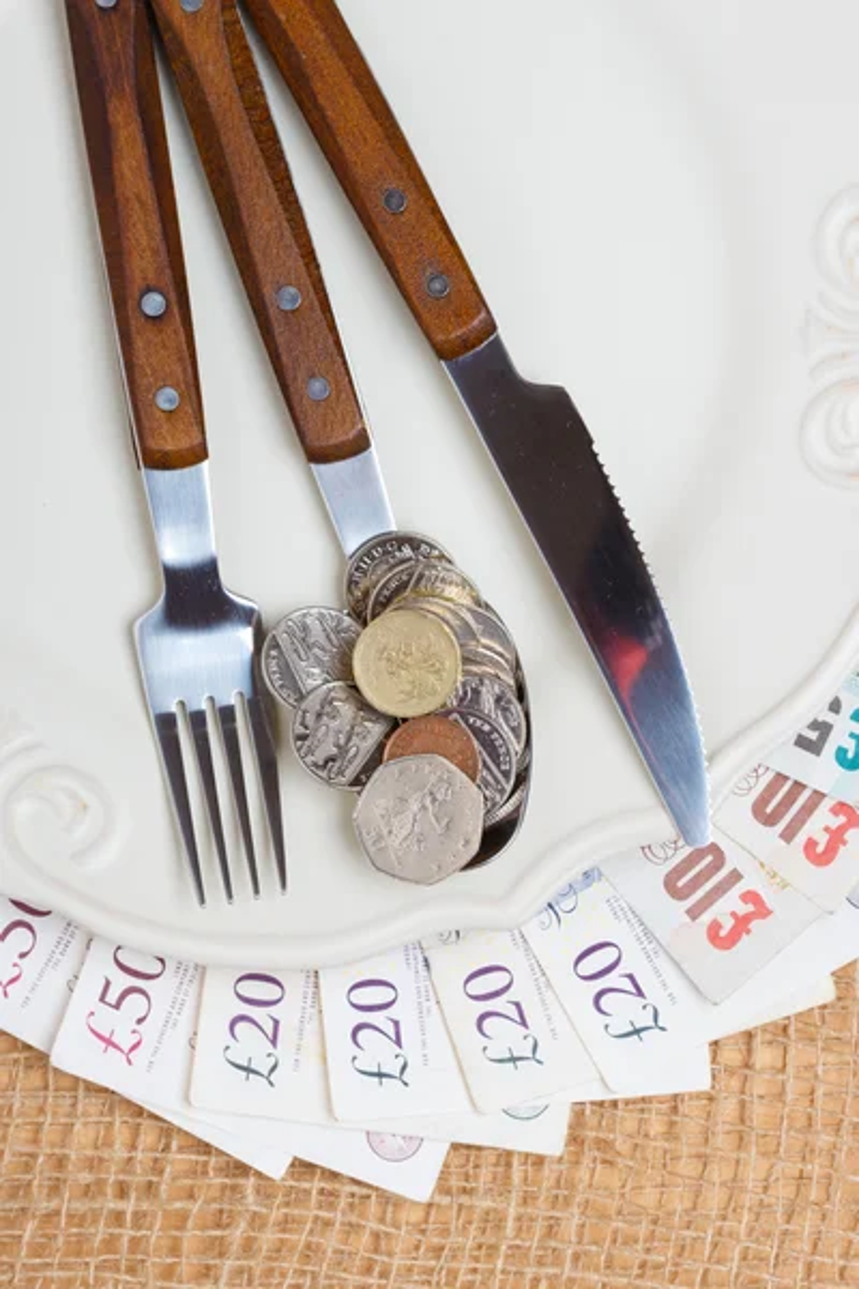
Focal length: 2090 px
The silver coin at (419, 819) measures 2.7 centimeters across.
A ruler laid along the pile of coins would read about 7.1 centimeters.
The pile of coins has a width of 5.1 centimeters.
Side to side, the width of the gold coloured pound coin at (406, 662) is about 2.2 centimeters.
